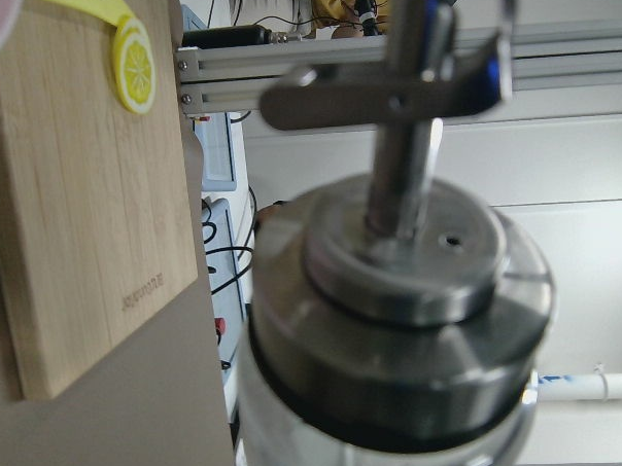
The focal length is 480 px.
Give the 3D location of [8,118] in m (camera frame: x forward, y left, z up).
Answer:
(0.233, 0.148, 0.056)

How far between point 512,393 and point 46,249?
235 millimetres

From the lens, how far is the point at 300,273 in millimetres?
160

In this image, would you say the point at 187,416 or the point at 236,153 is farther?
the point at 236,153

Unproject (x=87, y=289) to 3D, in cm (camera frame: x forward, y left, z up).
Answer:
(29.1, 13.6, -3.5)

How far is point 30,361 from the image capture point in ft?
0.820

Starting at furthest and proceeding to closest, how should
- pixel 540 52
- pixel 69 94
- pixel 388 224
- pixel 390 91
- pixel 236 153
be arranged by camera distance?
pixel 236 153 → pixel 540 52 → pixel 69 94 → pixel 388 224 → pixel 390 91

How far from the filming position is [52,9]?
26.9 cm

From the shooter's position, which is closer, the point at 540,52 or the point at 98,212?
the point at 98,212

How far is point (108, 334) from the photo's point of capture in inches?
12.33

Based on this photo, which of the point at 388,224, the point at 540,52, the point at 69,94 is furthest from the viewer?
the point at 540,52

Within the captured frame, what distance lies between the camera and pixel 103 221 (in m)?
0.313

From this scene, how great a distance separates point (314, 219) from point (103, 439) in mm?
262

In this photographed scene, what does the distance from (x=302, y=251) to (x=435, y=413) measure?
0.065 meters

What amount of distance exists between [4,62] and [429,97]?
0.213 metres

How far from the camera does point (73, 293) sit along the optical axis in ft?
0.913

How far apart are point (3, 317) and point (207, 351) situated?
319 millimetres

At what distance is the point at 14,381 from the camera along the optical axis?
0.821 feet

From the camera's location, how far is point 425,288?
138mm

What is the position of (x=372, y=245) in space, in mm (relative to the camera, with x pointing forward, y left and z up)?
(154, -20, -4)

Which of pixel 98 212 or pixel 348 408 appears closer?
pixel 348 408

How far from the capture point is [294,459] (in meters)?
0.178

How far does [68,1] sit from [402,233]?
0.245 metres
